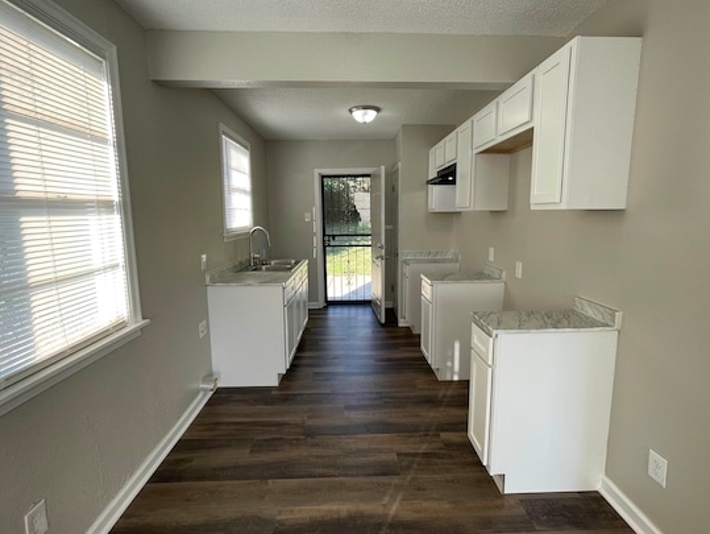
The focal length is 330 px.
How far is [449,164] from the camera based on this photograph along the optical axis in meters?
3.11

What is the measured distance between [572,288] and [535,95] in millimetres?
1109

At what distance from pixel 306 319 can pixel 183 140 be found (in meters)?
2.49

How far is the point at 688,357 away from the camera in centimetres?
130

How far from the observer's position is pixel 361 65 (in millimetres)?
2035

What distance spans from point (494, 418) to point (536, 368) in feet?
1.11

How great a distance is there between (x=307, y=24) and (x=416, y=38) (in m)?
0.67

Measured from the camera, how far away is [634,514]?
1.57 metres

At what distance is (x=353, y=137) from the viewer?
15.5 ft

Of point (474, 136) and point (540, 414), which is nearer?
point (540, 414)

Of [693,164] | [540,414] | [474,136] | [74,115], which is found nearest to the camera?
[693,164]

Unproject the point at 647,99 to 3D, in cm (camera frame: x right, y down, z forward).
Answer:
(130, -74, 141)

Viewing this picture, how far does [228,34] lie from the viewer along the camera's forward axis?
202 centimetres

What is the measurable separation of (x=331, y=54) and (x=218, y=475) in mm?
2582

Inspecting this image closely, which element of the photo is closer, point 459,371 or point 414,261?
point 459,371

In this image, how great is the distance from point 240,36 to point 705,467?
3076 millimetres

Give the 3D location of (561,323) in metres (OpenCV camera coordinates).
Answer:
(1.08, 0.29, 1.71)

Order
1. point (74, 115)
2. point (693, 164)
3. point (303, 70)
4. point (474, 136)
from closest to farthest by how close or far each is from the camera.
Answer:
point (693, 164) → point (74, 115) → point (303, 70) → point (474, 136)

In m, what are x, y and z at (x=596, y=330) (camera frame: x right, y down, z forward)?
(1.21, 0.31, 1.64)

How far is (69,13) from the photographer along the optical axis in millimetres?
1421

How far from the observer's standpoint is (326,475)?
1936mm

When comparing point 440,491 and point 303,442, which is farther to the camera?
point 303,442

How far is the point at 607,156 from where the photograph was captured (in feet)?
4.91
